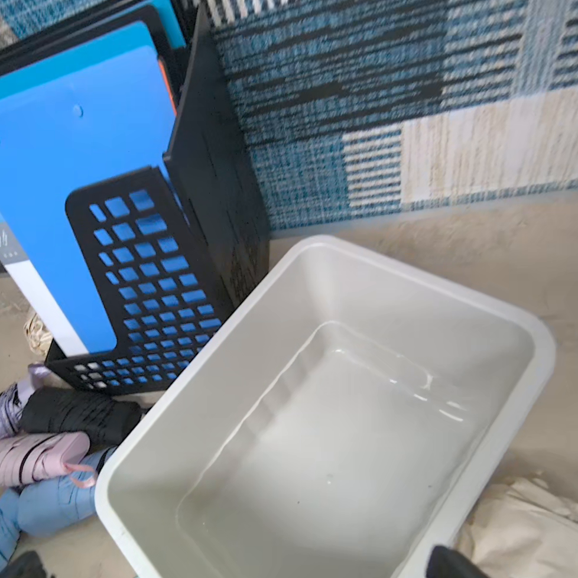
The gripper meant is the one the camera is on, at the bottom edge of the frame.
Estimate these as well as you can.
Operator: Along the gripper's forward direction, how far do the fingertips have left to the storage box located at column 312, row 457? (Unit: centimeters) Round it. Just the number.
Robot: 26
Operator: How far is the storage box located at column 312, row 457 laterally from where the fingertips are? (Unit: centimeters) Round it.
Robot: 8 to the right
